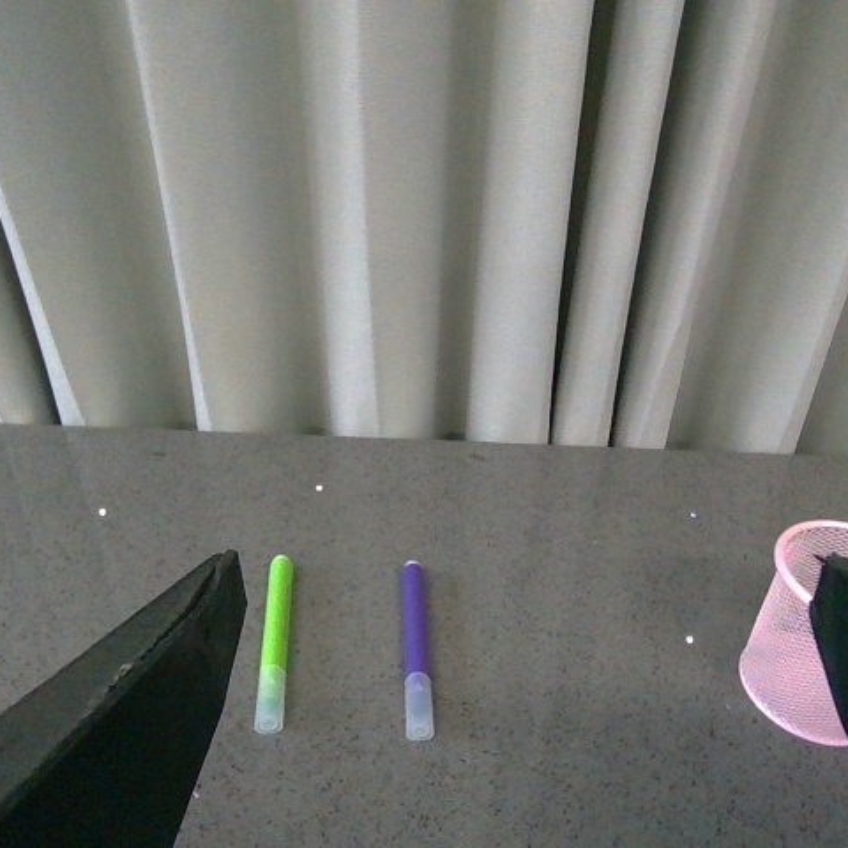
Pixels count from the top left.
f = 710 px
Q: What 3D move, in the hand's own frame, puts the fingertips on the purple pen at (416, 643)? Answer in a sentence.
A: The TCP reaches the purple pen at (416, 643) after a tool-frame translation of 0.035 meters to the left, 0.267 meters down and 0.241 meters forward.
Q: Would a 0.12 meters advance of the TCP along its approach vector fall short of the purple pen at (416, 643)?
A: Yes.
